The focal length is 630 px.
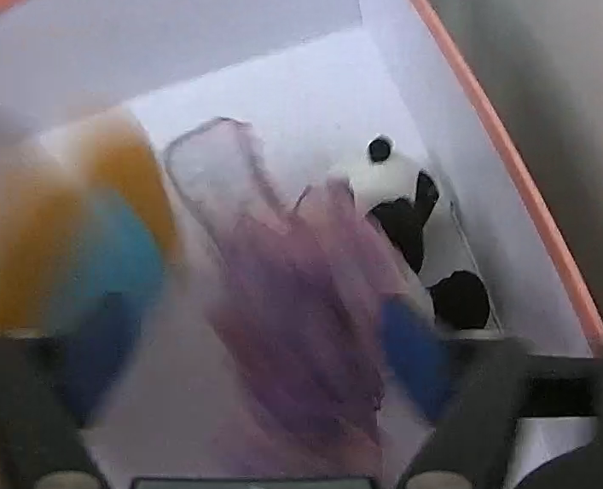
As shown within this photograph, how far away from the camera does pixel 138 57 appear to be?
0.36 meters

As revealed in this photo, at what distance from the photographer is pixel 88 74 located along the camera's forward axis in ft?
1.19

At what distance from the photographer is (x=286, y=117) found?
0.36 meters

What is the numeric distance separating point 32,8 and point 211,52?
0.367ft

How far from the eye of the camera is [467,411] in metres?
0.08

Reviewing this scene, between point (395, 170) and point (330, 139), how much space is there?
0.09 m

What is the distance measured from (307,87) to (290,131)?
0.108 feet

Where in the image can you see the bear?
(116, 259)

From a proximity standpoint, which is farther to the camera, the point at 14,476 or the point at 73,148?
the point at 73,148

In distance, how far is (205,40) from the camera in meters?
0.36

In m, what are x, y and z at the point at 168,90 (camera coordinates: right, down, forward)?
(-0.083, -0.096, 0.384)

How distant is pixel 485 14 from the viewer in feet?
1.49

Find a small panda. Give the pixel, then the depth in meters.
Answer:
[403,206], 0.256 meters

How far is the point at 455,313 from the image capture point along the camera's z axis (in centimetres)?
26.1

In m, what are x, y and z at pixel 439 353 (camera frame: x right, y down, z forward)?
(0.022, 0.018, 0.101)

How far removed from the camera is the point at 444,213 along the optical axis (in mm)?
292

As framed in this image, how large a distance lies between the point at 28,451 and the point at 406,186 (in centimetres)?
21.9
